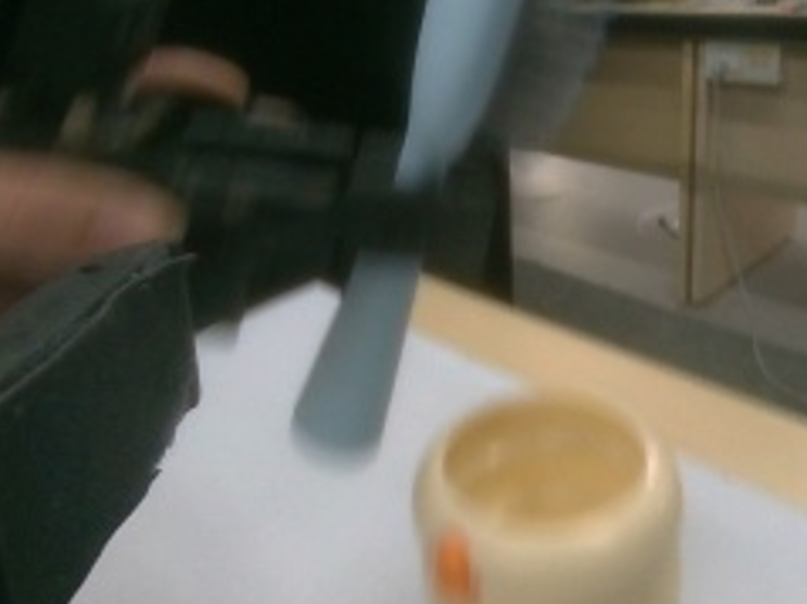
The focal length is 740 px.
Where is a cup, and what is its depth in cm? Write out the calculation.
Location: (548, 490)
Opposite edges: (417, 506), (680, 506)
Size in the image = 680 - 417 = 263 px
True size ≈ 9.5 cm
Depth = focal length × true size / size in the image = 740 × 9.5 / 263 = 26.7 cm
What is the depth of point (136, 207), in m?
0.18
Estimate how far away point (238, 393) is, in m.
0.51
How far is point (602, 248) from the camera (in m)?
2.28
